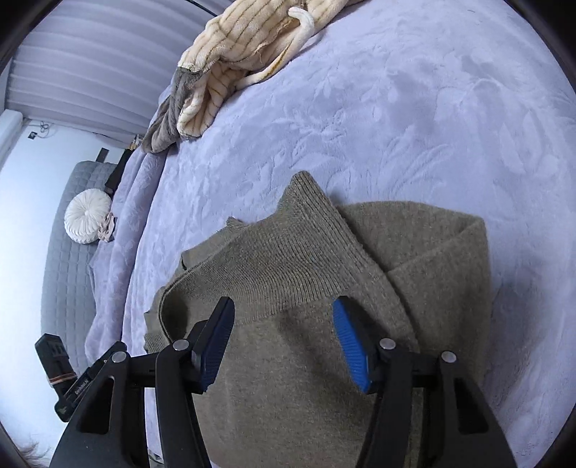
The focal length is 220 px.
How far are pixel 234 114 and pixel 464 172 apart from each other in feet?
0.942

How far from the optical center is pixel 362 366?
69 millimetres

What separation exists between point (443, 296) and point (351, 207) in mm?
75

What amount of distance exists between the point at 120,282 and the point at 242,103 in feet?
1.923

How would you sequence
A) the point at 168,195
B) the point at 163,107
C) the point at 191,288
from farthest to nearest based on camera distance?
the point at 163,107 > the point at 168,195 > the point at 191,288

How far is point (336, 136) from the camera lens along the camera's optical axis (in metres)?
0.155

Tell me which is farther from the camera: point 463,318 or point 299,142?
point 299,142

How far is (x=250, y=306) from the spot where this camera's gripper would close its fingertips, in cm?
5.1

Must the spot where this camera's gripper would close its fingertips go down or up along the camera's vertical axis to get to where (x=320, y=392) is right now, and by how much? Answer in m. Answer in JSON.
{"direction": "down", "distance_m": 0.057}

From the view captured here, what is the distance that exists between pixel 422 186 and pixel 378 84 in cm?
9.8

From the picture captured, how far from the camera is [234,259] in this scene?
17.2cm

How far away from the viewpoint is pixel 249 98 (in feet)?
0.853

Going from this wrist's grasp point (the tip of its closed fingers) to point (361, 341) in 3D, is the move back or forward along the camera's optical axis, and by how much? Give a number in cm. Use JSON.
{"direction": "back", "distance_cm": 5.2}

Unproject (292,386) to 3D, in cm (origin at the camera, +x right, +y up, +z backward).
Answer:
(0.7, -9.7, -12.9)

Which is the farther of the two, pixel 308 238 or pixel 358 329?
pixel 308 238

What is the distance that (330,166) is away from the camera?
15.6 cm

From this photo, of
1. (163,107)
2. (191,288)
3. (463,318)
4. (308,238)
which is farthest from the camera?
(163,107)

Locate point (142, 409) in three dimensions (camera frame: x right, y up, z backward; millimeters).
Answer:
(-54, -64, -54)

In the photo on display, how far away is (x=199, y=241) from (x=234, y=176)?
9.7cm

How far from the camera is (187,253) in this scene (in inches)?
10.93

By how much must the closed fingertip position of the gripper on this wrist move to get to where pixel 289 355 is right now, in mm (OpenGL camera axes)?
(5, -39, -9)

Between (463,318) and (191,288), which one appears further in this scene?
(191,288)

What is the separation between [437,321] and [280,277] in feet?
0.350

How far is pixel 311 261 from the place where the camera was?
0.138 m

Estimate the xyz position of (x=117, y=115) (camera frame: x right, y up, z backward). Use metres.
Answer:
(-1.362, 1.070, -1.198)

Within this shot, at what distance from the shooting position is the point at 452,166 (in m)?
0.097

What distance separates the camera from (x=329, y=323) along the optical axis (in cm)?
12.9
